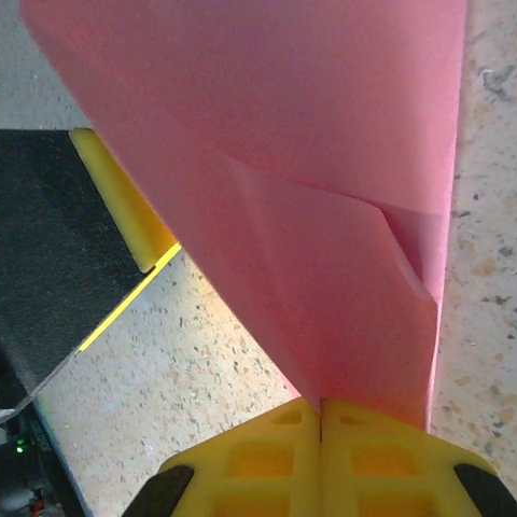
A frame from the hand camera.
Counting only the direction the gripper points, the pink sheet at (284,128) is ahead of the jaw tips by 3 centimeters.
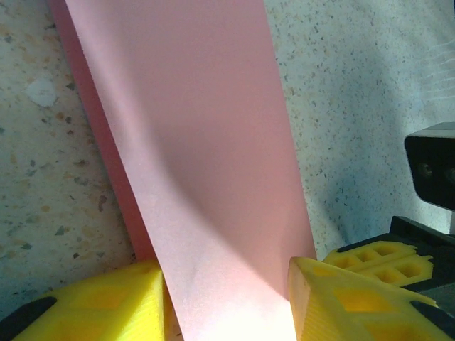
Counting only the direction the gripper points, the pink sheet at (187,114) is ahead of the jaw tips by 4 centimeters.
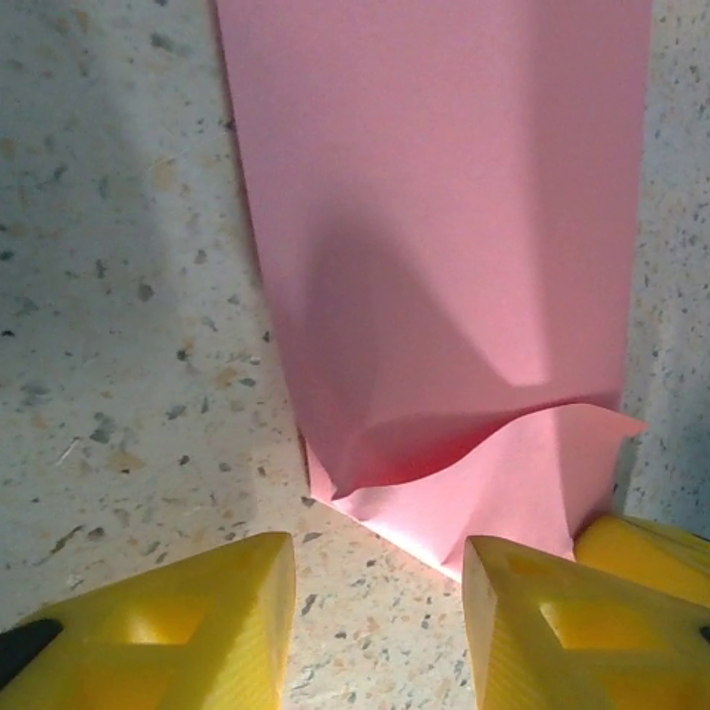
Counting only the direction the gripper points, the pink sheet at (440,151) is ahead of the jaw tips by 5 centimeters.
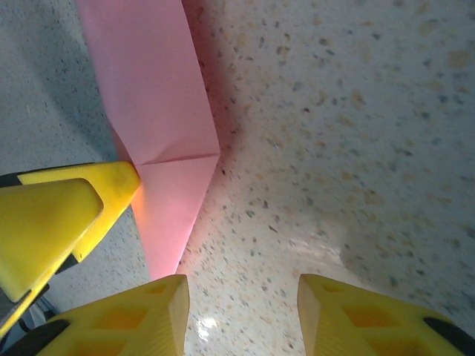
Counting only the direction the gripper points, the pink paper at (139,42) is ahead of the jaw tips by 9 centimeters.
